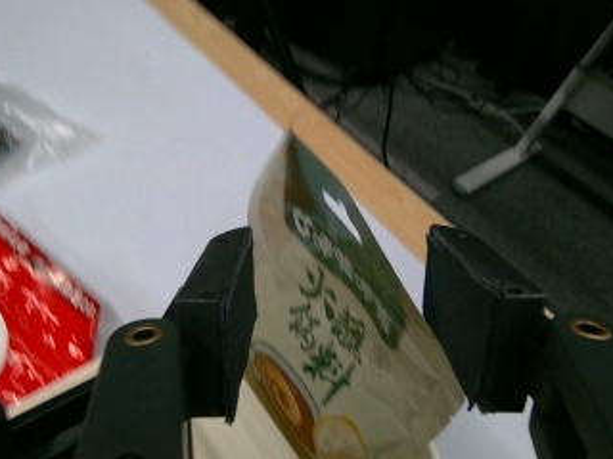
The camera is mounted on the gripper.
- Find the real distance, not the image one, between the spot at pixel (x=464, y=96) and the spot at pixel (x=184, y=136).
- About 1.74 m.
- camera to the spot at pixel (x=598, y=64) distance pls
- Maybe 1.40 m.
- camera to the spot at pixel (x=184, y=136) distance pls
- It's 0.39 m away.
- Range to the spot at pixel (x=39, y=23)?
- Roughly 0.46 m from the viewpoint.
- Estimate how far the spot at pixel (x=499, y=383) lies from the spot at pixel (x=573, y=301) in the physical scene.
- Just about 1.45 m.
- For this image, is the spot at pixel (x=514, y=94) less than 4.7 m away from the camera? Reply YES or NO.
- YES
